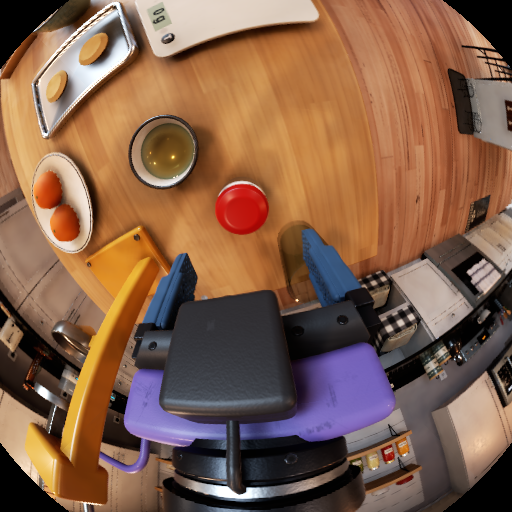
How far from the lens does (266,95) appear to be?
0.585 ft

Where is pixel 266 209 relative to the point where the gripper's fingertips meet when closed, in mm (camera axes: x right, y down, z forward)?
(20, -51, 49)

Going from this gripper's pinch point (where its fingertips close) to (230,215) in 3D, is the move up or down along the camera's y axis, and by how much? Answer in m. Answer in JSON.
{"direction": "up", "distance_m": 0.044}

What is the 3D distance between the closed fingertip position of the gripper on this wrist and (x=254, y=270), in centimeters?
17.1

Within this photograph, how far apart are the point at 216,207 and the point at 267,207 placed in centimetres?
5.7

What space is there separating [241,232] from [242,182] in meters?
0.06

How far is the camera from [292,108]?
189mm

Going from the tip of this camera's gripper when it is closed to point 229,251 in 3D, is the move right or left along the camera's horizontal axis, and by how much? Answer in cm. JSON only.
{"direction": "left", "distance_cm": 3.4}

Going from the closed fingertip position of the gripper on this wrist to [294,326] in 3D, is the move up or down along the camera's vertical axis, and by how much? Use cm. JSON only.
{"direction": "down", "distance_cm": 2.7}

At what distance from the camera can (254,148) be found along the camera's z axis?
21.8cm

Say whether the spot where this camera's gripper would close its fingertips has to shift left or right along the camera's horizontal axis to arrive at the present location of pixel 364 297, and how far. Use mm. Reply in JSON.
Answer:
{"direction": "right", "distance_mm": 60}

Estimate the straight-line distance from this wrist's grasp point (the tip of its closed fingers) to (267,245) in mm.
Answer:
146

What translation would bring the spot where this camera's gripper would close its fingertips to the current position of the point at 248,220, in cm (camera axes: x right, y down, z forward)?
(0.0, -3.9, 5.1)

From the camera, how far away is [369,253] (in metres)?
0.33

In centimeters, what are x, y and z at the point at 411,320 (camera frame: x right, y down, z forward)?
(118.1, 49.0, 105.3)

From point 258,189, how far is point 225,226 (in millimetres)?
56

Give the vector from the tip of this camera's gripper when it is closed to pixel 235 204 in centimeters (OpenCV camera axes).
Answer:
(-1.4, -5.4, 3.9)

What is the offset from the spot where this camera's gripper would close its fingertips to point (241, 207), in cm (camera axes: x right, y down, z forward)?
(-0.7, -5.1, 4.2)

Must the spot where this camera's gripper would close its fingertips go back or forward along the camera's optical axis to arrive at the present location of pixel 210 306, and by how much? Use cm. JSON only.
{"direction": "back", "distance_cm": 10.4}

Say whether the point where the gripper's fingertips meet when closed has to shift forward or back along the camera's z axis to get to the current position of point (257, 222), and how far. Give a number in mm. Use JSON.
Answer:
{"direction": "forward", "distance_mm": 54}
